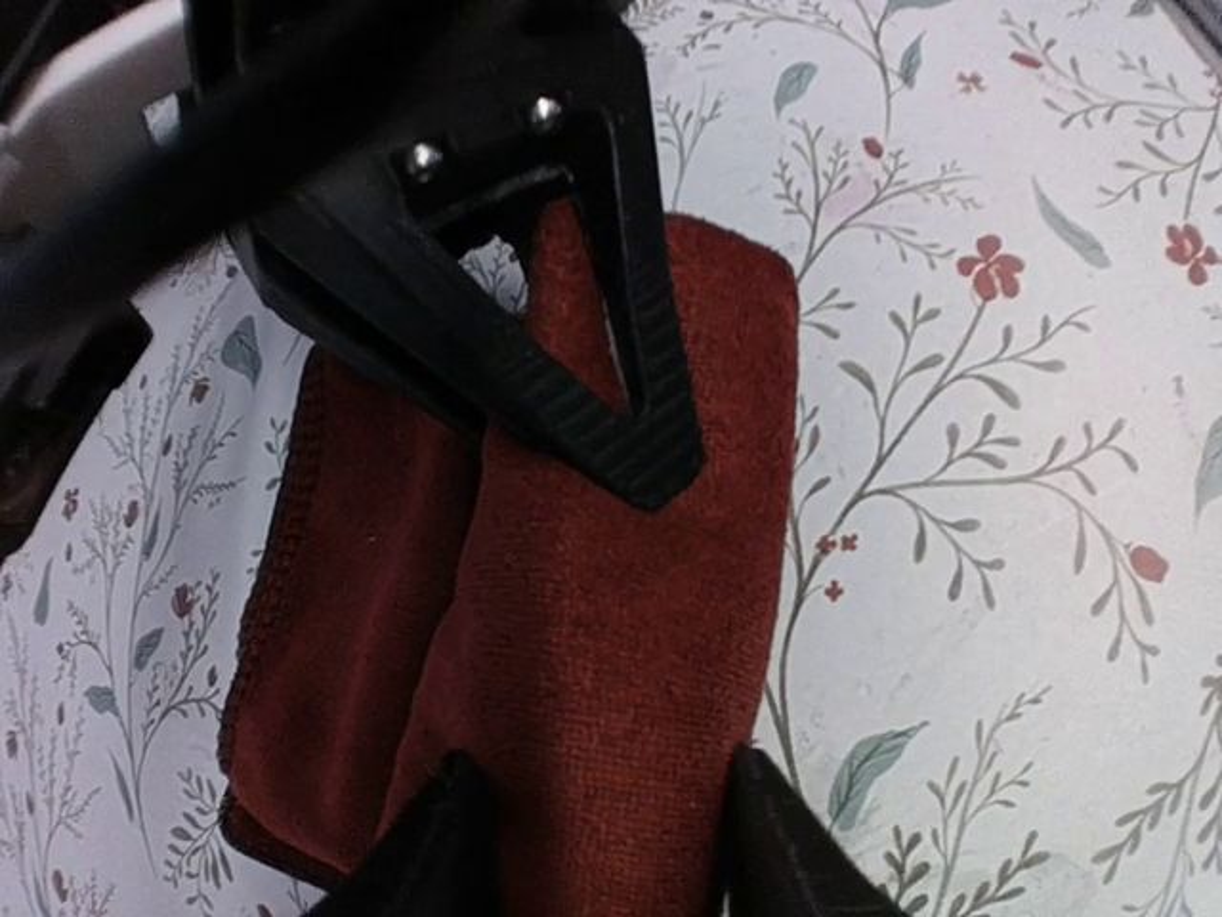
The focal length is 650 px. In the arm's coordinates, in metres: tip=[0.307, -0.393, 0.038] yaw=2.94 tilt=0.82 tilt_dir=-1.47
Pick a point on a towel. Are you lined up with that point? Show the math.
Towel: at (489, 610)
Going straight down, the gripper lands at: (607, 778)
Offset right in the image ≈ -0.012 m
Offset up in the image ≈ 0.026 m
Image right, in the arm's axes = (cos(yaw), sin(yaw)) = (cos(2.94), sin(2.94)) = (-0.980, 0.200)
Image up, in the arm's axes = (-sin(yaw), cos(yaw)) = (-0.200, -0.980)
Move = offset right × image right + offset up × image up = -0.012 × (-0.980, 0.200) + 0.026 × (-0.200, -0.980) = (0.007, -0.028) m
Goal = tip + move = (0.307, -0.393) + (0.007, -0.028) = (0.314, -0.421) m
Distance to move = √(0.007² + (-0.028)²) = 0.029 m
Lined up (within 0.02 m)? 0.029 ≥ 0.02, so no
